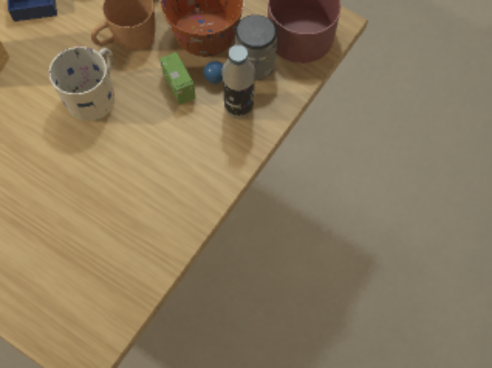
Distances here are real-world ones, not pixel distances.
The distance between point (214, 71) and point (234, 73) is 13 cm.
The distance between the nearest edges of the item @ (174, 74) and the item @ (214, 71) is 3 cm.
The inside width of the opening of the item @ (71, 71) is 9 cm.
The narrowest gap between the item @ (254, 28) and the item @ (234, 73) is 3 cm.
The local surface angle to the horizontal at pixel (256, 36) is 0°.
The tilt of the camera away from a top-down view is 23°.
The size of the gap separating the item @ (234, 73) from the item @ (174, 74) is 5 cm.
